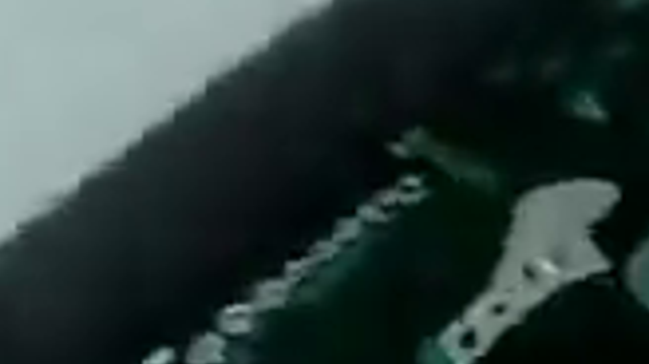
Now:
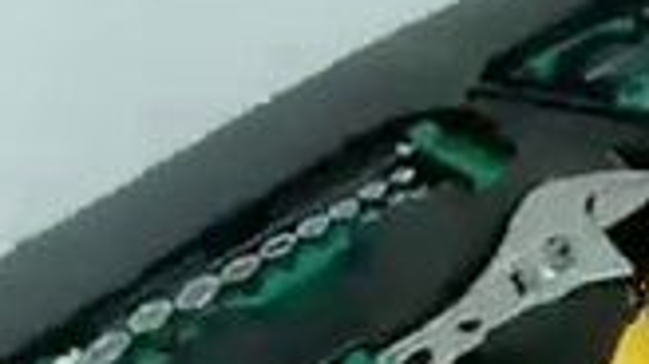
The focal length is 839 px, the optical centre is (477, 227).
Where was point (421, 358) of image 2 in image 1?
[470, 337]
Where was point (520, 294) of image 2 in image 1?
[532, 283]
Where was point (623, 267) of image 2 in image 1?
[604, 263]
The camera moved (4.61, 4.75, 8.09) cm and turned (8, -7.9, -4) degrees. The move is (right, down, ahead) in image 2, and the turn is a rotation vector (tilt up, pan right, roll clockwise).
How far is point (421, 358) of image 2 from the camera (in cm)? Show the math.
In image 1: (470, 337)
Lens distortion: small
Corrected for the turn = (470, 337) rotated by (-8, 7.9, 4) degrees = (576, 464)
Parallax in x = 576 - 421 = 155 px
Pixels from centre = 576 - 477 = 99 px
Depth = (focal length * move right - pixels from centre * move ahead) / parallax = (839 * 4.61 - 99 * 8.09) / 155 = (3867.79 - 800.91) / 155 = 3066.88 / 155 = 19.8 cm
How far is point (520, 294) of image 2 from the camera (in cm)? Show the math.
In image 1: (532, 283)
Lens distortion: small
Corrected for the turn = (532, 283) rotated by (-8, 7.9, 4) degrees = (644, 413)
Parallax in x = 644 - 520 = 124 px
Pixels from centre = 644 - 477 = 167 px
Depth = (focal length * move right - pixels from centre * move ahead) / parallax = (839 * 4.61 - 167 * 8.09) / 124 = (3867.79 - 1351.03) / 124 = 2516.76 / 124 = 20.3 cm
